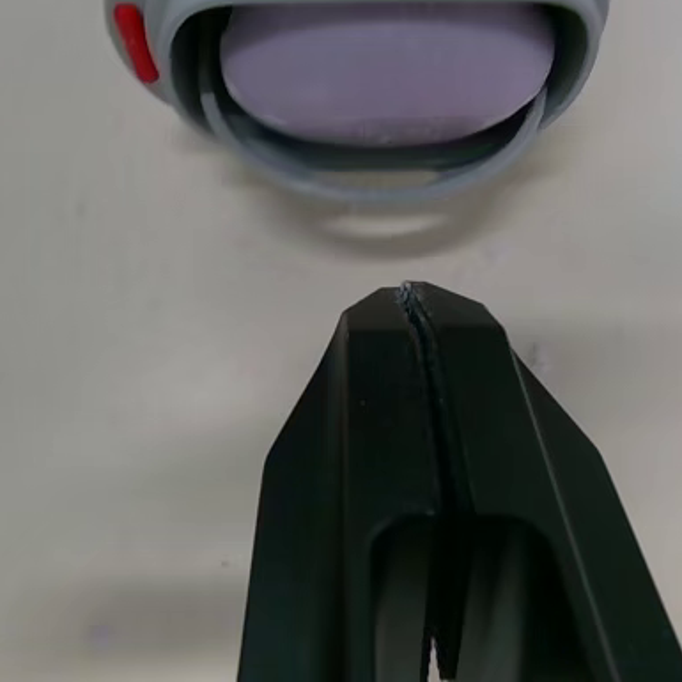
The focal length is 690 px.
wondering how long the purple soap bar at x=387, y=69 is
4 cm
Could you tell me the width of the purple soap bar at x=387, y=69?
2 cm
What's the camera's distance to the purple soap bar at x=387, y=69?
8 cm
